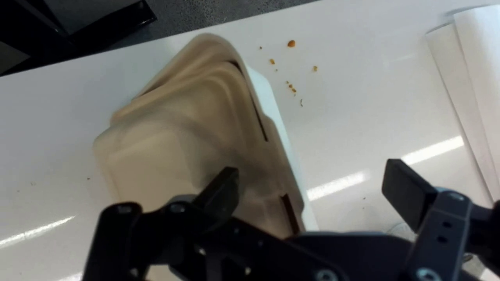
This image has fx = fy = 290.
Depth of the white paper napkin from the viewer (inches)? Looking through the camera, the white paper napkin is about 12.1 inches away.
